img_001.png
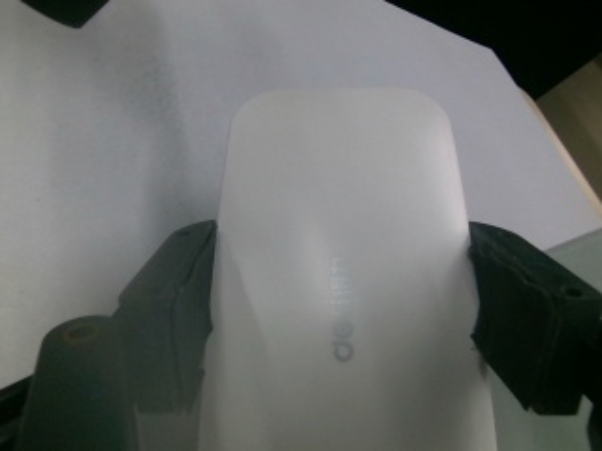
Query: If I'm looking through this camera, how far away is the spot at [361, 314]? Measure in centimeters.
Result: Seen from the camera, the spot at [361, 314] lies at a depth of 7.8 centimetres.
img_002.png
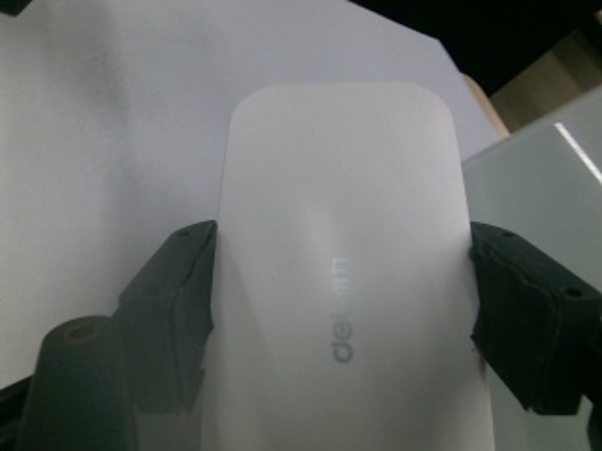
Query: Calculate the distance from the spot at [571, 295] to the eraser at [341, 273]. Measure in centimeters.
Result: As the crow flies, the spot at [571, 295] to the eraser at [341, 273] is 3.9 centimetres.
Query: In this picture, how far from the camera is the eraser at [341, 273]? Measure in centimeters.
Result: The eraser at [341, 273] is at a depth of 8.1 centimetres.
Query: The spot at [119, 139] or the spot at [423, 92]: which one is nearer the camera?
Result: In the depth comparison of the spot at [119, 139] and the spot at [423, 92], the closer one is the spot at [423, 92].
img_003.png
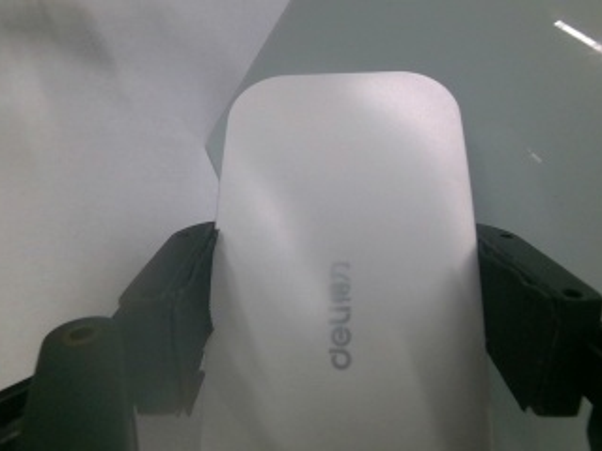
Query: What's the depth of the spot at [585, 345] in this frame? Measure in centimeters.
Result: Seen from the camera, the spot at [585, 345] lies at a depth of 6.3 centimetres.
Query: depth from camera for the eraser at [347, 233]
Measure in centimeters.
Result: The eraser at [347, 233] has a depth from the camera of 8.3 centimetres.
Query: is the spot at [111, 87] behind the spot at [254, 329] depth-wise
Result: Yes.
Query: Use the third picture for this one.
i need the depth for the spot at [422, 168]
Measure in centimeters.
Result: The camera's distance to the spot at [422, 168] comes out to 8.8 centimetres.
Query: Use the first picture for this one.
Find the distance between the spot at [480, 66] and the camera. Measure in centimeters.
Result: The spot at [480, 66] lies at roughly 39.3 centimetres from the camera.
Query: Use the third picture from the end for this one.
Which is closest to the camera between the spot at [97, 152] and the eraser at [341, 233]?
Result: Depth-wise, of the spot at [97, 152] and the eraser at [341, 233], the nearer is the eraser at [341, 233].
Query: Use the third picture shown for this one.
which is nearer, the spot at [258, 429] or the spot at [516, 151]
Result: From the camera's viewpoint, the closer of the spot at [258, 429] and the spot at [516, 151] is the spot at [258, 429].
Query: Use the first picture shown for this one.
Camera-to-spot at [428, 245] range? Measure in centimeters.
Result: The distance between the lens and the spot at [428, 245] is 8.3 centimetres.
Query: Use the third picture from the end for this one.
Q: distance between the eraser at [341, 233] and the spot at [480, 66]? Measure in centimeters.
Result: The actual distance between the eraser at [341, 233] and the spot at [480, 66] is close to 38.3 centimetres.
